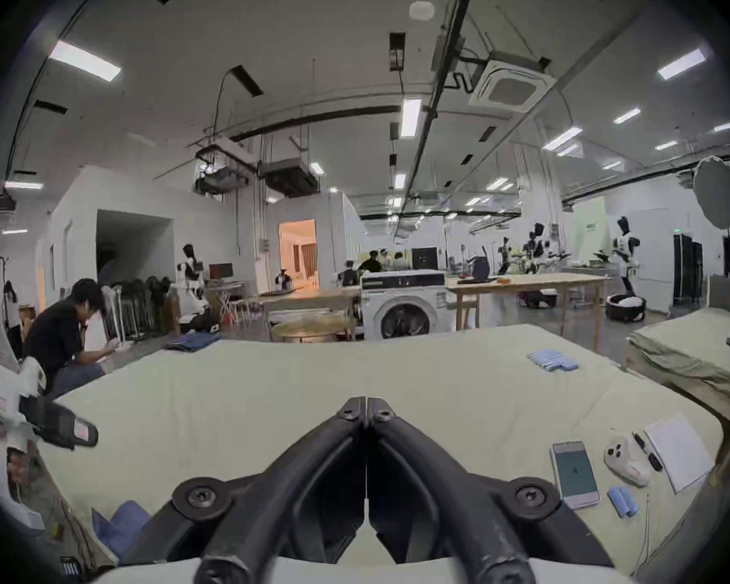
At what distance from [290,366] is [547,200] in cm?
741.4

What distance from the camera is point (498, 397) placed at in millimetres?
529

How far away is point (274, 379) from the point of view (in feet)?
2.445

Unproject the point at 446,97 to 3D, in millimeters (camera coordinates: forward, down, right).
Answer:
(4674, -5157, 2149)

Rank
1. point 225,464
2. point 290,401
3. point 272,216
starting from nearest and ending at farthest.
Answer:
point 225,464, point 290,401, point 272,216

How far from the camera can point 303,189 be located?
6.020 m

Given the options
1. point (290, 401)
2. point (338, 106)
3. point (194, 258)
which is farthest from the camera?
point (338, 106)

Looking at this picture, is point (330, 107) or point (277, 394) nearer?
point (277, 394)

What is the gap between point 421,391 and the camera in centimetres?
62.2

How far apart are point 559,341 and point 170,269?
6002mm

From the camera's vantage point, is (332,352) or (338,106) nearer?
(332,352)

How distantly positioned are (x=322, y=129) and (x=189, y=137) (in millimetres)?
4085

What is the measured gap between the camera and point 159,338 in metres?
3.261

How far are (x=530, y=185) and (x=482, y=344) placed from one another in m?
6.782

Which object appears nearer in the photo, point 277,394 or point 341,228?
point 277,394

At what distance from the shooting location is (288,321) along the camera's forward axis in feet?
7.384

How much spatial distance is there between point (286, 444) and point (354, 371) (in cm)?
39.7

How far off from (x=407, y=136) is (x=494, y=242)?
5.372m

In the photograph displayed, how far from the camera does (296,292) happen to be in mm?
2035

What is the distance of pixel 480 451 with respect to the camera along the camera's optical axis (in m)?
0.361

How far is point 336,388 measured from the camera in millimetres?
684

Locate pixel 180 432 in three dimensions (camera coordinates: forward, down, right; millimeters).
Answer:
(402, 347, -460)

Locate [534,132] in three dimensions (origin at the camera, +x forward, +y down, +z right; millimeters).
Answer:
(4804, -4758, 5027)
